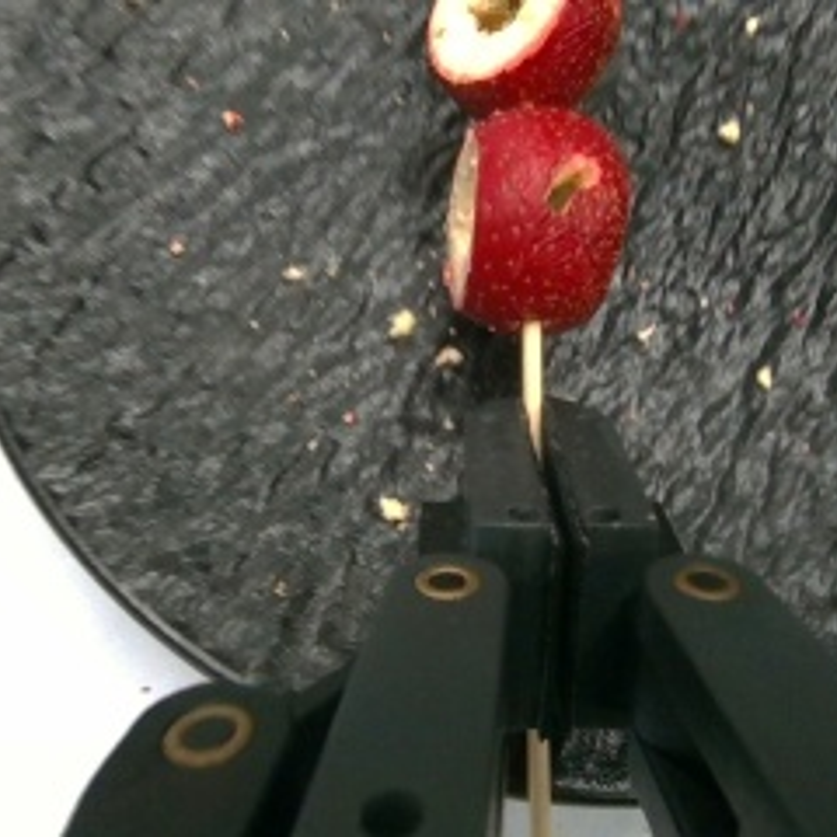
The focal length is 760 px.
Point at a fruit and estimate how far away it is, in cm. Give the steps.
Position in the image: (538, 204)
Edges: (531, 318), (545, 109)
Size in the image = √((545 - 531)² + (318 - 109)²) = 209 px
Real size ≈ 2.4 cm
Depth = focal length · real size / size in the image = 760 · 2.4 / 209 = 8.7 cm
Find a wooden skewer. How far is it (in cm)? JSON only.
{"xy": [531, 357], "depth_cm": 9.5}
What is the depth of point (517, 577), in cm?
7.9
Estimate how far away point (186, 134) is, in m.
0.129
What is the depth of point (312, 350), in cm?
12.2
